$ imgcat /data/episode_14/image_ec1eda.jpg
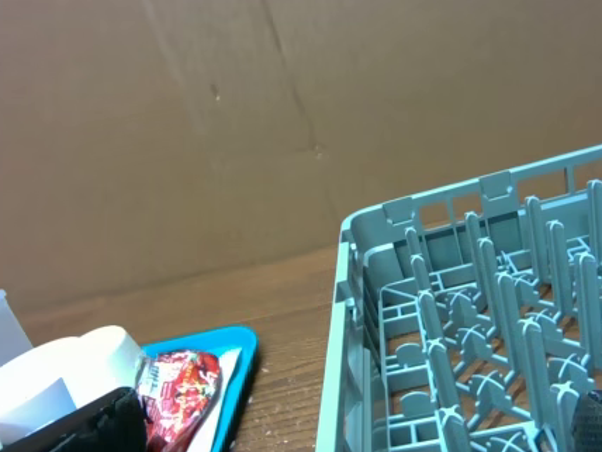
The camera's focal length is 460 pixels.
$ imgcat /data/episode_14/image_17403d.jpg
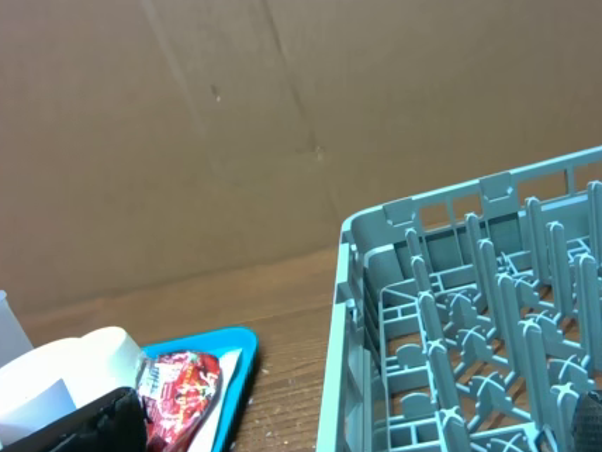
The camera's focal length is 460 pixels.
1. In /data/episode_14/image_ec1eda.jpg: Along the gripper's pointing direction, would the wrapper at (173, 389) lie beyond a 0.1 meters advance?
Yes.
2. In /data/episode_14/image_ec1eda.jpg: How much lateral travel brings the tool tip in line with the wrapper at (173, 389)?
Best guess: 0.158 meters left.
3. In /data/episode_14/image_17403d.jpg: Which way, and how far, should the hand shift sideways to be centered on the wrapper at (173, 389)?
Approximately 0.158 meters left.
